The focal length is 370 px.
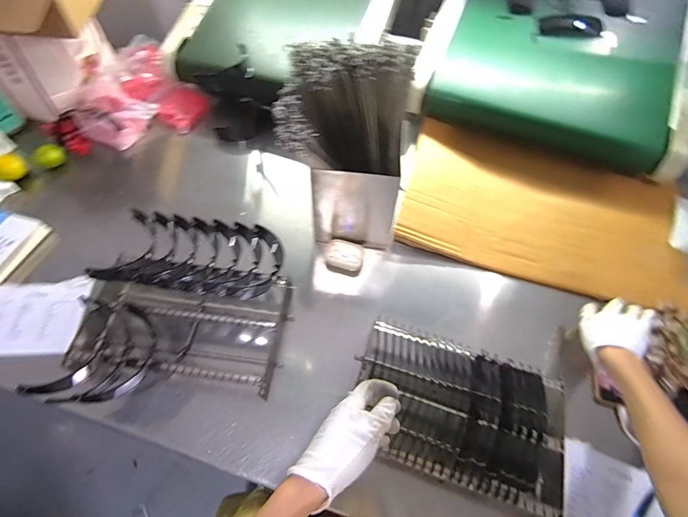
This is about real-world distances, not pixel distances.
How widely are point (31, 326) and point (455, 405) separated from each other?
0.724m

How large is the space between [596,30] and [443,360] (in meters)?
0.918

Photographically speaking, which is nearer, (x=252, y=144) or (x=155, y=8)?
(x=252, y=144)

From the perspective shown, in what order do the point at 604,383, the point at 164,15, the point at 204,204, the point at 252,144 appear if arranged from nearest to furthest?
1. the point at 604,383
2. the point at 204,204
3. the point at 252,144
4. the point at 164,15

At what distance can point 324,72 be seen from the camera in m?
0.533

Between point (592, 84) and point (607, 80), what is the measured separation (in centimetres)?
2.9

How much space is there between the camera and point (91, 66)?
2.955ft

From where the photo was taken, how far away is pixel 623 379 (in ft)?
1.663

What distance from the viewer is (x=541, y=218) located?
79.0 centimetres

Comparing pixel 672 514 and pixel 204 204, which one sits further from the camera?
pixel 204 204

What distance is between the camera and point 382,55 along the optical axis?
552 mm

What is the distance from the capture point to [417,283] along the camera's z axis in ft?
2.446

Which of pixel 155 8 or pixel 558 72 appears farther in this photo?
pixel 155 8

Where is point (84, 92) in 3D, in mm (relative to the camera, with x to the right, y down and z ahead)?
(-623, -398, 893)

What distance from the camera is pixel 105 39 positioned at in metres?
0.945

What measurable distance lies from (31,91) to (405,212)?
2.909 ft

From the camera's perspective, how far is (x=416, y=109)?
87.4 cm

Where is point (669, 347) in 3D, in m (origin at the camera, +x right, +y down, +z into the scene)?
(0.571, 0.157, 0.652)

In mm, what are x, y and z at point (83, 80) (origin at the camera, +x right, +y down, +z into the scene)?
(-625, -426, 891)

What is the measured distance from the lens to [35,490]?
1165mm

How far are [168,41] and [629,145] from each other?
1108 millimetres

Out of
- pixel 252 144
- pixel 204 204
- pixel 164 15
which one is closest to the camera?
pixel 204 204

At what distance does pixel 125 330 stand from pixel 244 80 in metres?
0.565
